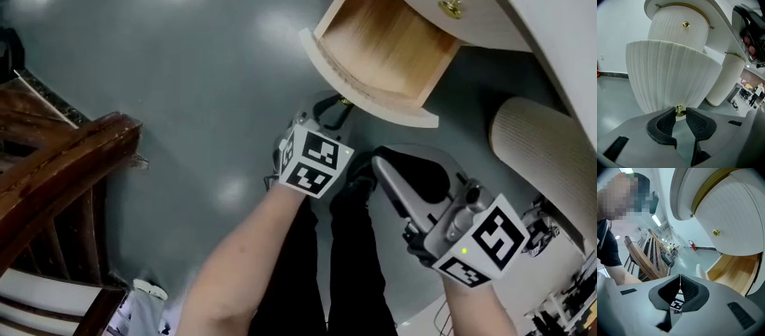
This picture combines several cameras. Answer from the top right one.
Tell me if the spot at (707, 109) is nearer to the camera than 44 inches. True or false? true
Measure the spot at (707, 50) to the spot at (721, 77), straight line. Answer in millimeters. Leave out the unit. 474
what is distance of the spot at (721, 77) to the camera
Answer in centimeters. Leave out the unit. 53.5
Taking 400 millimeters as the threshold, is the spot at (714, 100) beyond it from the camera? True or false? true
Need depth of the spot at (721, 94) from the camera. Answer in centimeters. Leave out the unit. 56.5
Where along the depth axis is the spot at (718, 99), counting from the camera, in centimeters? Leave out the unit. 60.3
